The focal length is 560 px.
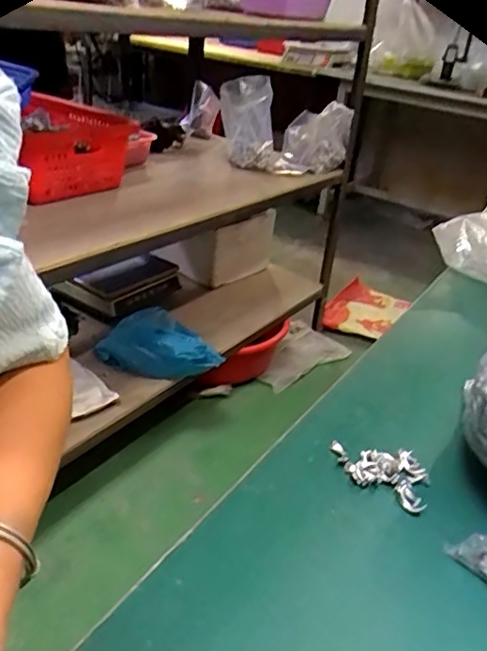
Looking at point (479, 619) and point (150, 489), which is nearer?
point (479, 619)

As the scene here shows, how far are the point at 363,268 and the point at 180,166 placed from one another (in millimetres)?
1115

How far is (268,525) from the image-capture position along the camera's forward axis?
32.6 cm

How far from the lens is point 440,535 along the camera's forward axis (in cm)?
33.1

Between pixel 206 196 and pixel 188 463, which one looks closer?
pixel 188 463

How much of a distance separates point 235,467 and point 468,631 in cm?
106.6

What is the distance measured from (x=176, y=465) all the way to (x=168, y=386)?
200 millimetres

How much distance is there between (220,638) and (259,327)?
1.345 meters

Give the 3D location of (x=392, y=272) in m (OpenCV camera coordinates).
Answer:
(0.603, -0.212, 2.248)

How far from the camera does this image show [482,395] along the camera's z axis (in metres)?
0.327

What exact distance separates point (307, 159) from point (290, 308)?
1.465ft

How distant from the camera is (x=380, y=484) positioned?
35.9 cm

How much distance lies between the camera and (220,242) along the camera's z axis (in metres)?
1.687

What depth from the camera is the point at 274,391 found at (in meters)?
1.671

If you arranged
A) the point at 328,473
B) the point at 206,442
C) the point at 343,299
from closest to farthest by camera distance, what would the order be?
the point at 328,473
the point at 206,442
the point at 343,299

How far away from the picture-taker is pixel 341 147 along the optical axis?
5.542 ft

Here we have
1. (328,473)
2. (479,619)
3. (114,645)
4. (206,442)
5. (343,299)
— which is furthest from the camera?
(343,299)

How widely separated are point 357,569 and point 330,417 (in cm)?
12.7

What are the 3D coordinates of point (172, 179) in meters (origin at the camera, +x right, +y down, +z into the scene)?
(-0.206, -0.420, 1.609)

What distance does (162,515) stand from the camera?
1187 mm

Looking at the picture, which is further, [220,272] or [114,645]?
[220,272]

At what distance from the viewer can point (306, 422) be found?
40.4 cm

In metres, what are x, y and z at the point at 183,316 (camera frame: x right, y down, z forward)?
(-0.176, -0.027, 1.627)
